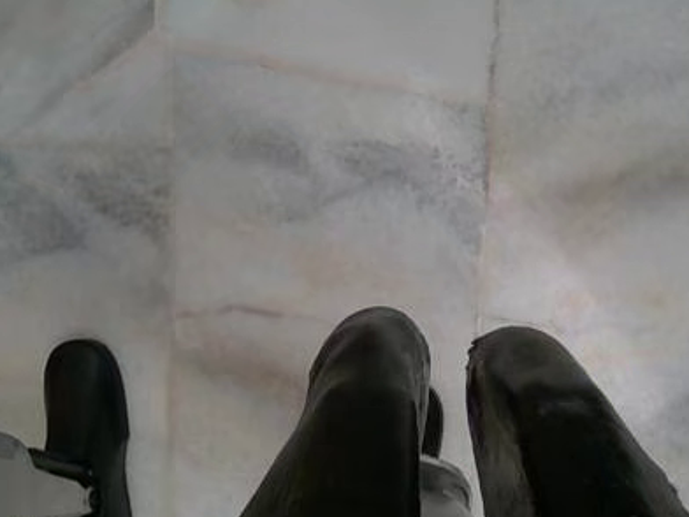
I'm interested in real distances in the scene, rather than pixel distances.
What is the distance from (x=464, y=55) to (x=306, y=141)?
16.3cm

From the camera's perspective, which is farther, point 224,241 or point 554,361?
point 224,241

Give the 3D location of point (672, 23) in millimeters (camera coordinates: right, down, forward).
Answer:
(295, -211, 629)

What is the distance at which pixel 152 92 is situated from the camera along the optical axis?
674mm

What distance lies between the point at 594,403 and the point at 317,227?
0.58 metres

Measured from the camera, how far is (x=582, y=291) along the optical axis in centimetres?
62.4

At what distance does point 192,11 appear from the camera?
2.209 feet

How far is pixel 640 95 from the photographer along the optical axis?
0.63 m

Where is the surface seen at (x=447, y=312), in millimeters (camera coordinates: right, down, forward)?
(93, 49, 634)

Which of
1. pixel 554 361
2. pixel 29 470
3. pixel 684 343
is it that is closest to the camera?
pixel 554 361

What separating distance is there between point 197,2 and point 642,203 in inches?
17.45

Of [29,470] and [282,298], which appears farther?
[282,298]

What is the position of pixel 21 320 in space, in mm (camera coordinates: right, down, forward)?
(-298, 59, 676)

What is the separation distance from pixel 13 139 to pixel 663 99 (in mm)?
596

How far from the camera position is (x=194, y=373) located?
65.5 centimetres

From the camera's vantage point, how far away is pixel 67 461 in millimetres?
599

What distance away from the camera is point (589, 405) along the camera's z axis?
7.0 cm

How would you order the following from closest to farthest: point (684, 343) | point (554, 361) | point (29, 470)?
point (554, 361) → point (29, 470) → point (684, 343)

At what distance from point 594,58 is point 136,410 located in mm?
527

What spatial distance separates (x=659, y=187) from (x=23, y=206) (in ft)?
1.91

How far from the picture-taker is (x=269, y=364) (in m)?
0.65

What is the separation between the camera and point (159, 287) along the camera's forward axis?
2.177 ft

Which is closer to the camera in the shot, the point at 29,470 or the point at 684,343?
the point at 29,470
